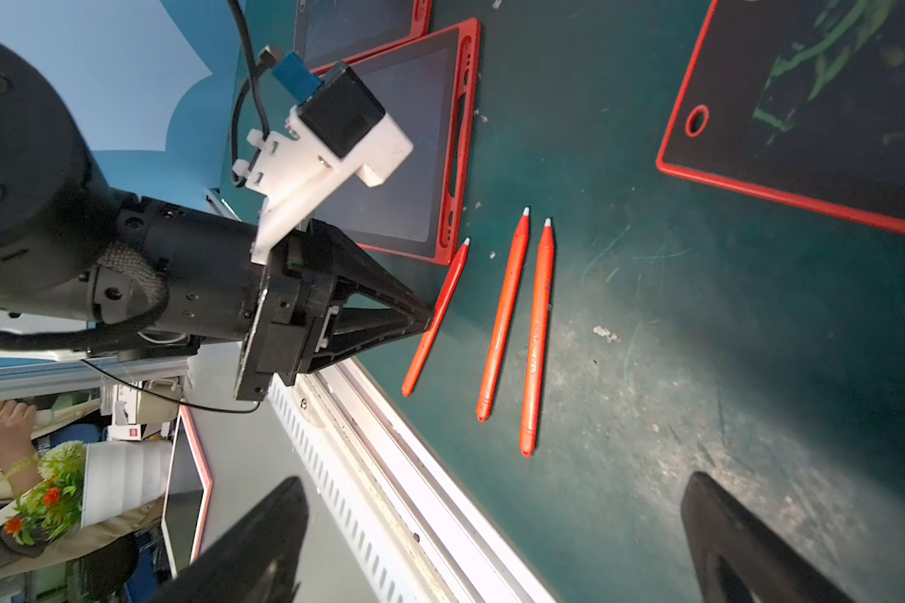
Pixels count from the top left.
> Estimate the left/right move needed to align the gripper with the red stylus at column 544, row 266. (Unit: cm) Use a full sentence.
The horizontal offset in the image from the tool tip to the red stylus at column 544, row 266 is 2.9 centimetres right.
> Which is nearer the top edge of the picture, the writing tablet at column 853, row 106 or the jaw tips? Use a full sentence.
The writing tablet at column 853, row 106 is closer to the top edge than the jaw tips.
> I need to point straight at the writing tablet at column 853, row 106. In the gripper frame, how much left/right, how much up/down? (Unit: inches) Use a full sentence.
To line the gripper up with the writing tablet at column 853, row 106 in its own frame, it should move 4.7 inches right and 3.1 inches up.
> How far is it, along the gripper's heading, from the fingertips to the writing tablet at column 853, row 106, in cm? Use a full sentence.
Projected onto the approach axis, the distance from the fingertips to the writing tablet at column 853, row 106 comes to 7.6 centimetres.
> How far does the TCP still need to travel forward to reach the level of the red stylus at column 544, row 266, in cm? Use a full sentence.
Only counting the approach direction, the red stylus at column 544, row 266 is forward of the fingertip plane by 12.2 centimetres.
